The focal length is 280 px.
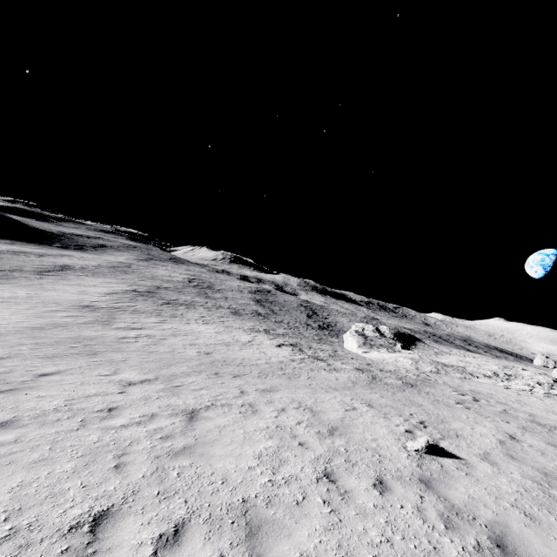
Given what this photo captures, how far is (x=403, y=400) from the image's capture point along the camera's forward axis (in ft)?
42.8

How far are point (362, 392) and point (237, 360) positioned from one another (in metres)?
7.28

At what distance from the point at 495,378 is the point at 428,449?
107 ft

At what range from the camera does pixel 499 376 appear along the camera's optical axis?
1266 inches

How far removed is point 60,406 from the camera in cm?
738

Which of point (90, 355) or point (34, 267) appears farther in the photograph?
point (34, 267)

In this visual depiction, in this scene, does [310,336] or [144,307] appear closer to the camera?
[144,307]

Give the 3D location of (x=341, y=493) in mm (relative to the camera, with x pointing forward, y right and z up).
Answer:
(5309, 1203, -4106)

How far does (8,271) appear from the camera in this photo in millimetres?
45906

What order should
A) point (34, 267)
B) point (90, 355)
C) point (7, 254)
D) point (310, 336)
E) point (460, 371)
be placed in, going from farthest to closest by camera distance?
point (7, 254) > point (34, 267) > point (310, 336) > point (460, 371) > point (90, 355)

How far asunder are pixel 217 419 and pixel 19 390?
227 inches

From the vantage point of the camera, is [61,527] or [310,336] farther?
[310,336]

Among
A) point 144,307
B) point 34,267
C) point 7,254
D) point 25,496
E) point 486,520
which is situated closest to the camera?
point 25,496

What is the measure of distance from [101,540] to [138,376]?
307 inches

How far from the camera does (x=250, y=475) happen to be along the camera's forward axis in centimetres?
551

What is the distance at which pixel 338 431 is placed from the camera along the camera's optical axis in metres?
8.30

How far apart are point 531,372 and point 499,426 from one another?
30.1m

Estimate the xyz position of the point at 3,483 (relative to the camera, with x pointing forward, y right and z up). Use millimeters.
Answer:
(4430, -4381, -3260)

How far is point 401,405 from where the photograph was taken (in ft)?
40.0

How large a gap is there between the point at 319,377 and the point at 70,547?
13279 mm

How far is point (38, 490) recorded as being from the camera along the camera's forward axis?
438 cm

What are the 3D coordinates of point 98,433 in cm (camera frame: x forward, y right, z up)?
(630, -407, -351)

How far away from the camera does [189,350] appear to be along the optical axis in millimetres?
17531
